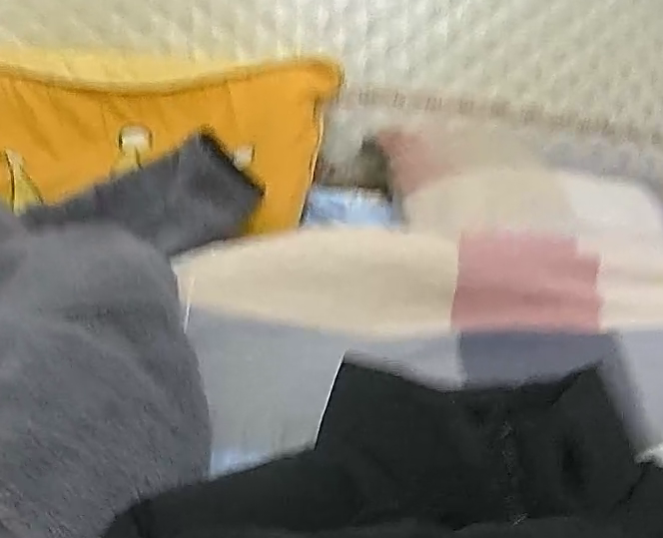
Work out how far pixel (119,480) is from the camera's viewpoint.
33.9 centimeters
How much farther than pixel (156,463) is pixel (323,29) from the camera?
58.2 centimeters
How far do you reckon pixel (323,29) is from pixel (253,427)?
71.3 centimeters
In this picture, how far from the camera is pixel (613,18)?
95.8 centimeters
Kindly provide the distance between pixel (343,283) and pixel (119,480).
32.0 centimeters
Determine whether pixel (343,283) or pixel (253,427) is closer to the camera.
pixel (253,427)
